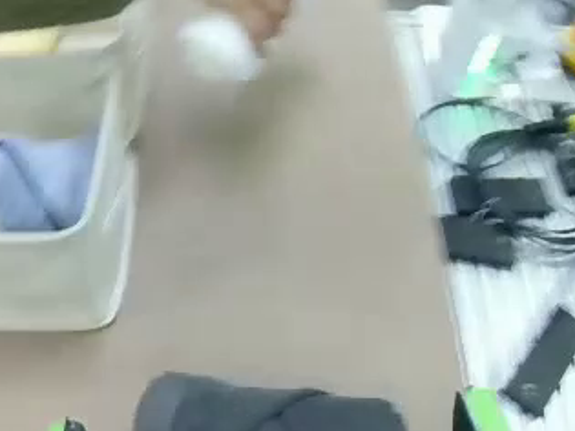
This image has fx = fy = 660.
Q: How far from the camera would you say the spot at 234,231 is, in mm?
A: 665 millimetres
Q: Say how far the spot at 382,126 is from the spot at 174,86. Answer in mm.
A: 254 millimetres
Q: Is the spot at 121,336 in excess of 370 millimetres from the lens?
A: Yes
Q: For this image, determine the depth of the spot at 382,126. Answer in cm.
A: 77.0 centimetres
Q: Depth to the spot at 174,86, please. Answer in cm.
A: 78.7 centimetres
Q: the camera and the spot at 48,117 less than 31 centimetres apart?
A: No
